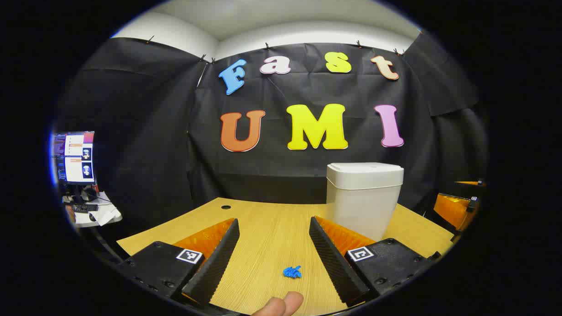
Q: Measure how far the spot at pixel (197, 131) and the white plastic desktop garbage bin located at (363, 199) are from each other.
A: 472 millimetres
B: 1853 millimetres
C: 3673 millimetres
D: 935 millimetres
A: D
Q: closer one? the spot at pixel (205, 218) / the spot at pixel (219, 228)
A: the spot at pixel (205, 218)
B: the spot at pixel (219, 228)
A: B
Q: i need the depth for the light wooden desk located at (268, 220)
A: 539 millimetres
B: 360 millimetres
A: A
